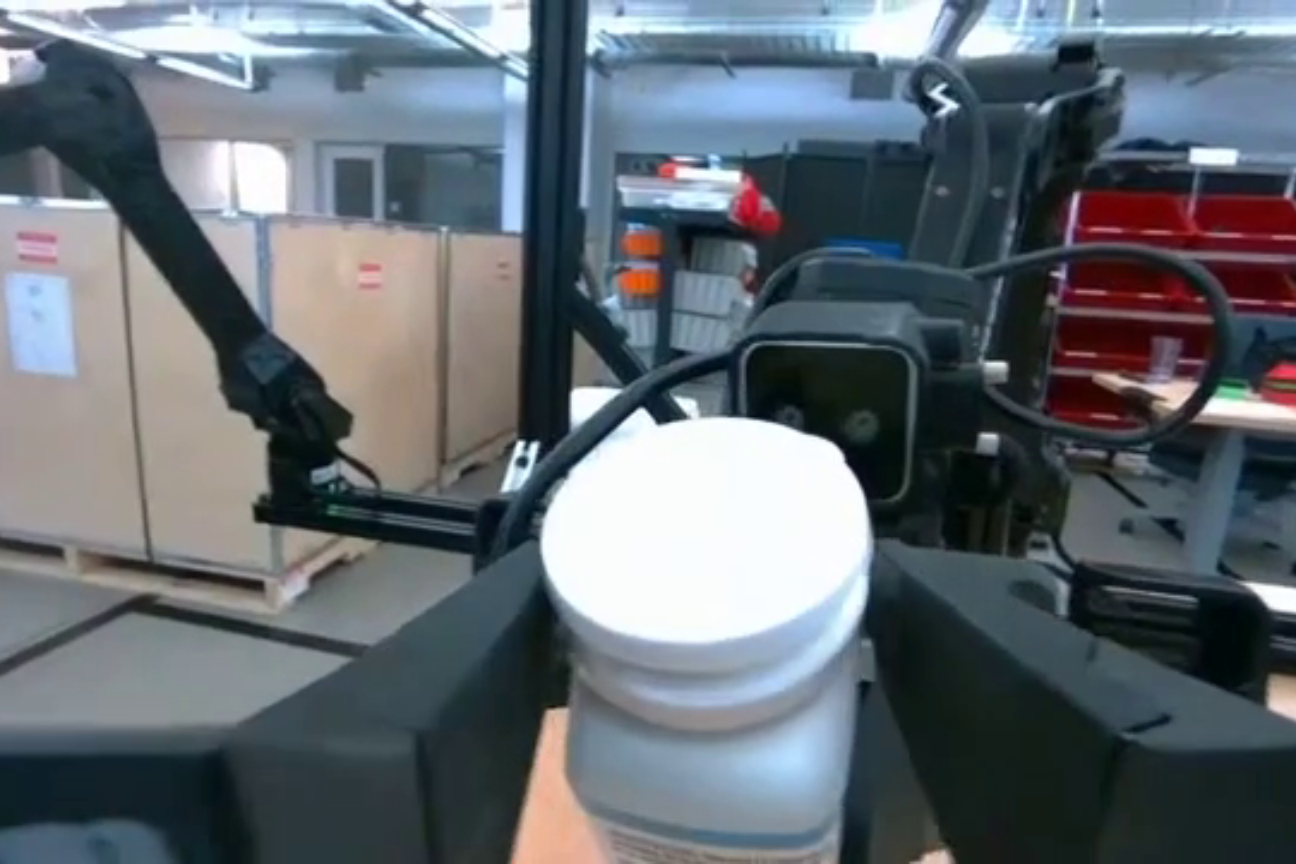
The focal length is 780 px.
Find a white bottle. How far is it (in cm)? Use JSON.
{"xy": [709, 524], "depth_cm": 9.2}
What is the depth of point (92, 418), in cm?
215.8
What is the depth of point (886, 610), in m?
0.098
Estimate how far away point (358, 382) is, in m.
2.424
